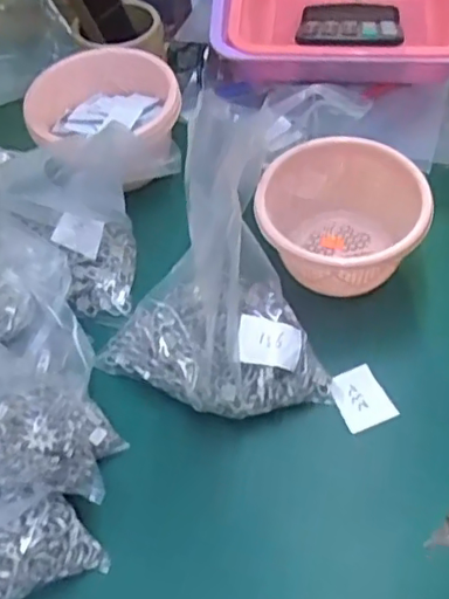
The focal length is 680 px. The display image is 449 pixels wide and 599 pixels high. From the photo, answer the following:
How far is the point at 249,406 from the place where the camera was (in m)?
0.550

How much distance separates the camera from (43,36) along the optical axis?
2.772 ft

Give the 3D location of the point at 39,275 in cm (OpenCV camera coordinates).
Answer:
(-15.7, -2.2, 58.7)

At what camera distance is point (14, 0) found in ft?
2.688

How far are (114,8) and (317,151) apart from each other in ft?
1.062

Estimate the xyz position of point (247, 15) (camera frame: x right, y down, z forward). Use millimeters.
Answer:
(30, -384, 885)

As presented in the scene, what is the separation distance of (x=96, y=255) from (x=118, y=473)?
0.670ft

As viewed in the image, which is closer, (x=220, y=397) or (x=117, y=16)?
(x=220, y=397)

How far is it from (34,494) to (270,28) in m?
0.682

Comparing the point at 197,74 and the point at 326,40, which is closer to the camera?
the point at 326,40

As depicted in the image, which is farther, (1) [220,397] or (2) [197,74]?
(2) [197,74]

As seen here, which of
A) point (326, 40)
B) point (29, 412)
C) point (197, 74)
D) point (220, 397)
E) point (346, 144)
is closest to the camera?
point (29, 412)

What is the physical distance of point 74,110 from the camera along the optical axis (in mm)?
733

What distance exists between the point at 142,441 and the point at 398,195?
1.072ft

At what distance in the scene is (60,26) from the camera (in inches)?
33.41

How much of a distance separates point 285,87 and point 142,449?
1.554 ft

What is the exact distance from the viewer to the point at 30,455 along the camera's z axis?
0.471 metres

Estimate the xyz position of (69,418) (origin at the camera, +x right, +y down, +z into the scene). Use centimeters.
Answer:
(-10.8, 8.2, 49.2)

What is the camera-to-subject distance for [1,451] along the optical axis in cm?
46.9

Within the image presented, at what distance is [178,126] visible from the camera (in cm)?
78.1

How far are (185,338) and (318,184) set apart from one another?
20.8 centimetres

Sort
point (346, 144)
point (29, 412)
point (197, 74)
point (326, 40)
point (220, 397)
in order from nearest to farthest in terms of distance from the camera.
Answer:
1. point (29, 412)
2. point (220, 397)
3. point (346, 144)
4. point (326, 40)
5. point (197, 74)

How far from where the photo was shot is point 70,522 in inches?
19.88
